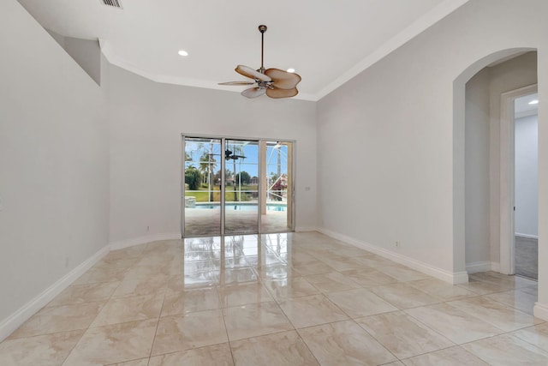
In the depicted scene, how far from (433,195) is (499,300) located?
1.31 metres

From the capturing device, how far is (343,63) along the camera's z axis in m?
4.73

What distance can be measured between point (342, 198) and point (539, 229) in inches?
129

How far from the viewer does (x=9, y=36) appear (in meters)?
2.17

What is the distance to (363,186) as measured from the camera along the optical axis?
4.72 meters

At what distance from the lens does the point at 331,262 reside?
3.94 metres

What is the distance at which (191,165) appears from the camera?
5.85m

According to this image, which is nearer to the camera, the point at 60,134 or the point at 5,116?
the point at 5,116

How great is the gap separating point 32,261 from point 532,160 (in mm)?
9386

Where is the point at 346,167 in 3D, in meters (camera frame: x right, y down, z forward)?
(1.53, -0.33, 5.26)

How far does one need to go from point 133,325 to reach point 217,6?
3689 mm

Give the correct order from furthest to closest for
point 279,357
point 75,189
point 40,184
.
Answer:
point 75,189, point 40,184, point 279,357

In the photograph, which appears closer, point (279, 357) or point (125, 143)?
point (279, 357)

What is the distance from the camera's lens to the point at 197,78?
5461 millimetres

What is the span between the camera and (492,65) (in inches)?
139

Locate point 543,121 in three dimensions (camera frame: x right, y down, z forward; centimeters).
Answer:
(243, -56, 225)

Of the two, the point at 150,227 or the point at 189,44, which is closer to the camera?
the point at 189,44

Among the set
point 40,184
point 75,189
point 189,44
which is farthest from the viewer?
point 189,44

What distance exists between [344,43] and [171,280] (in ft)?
14.4

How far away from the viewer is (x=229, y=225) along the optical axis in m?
7.08

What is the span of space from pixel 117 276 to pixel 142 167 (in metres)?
2.41

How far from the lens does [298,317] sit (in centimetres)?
231

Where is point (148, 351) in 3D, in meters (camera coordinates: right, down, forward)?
(-0.93, 1.25, 1.85)
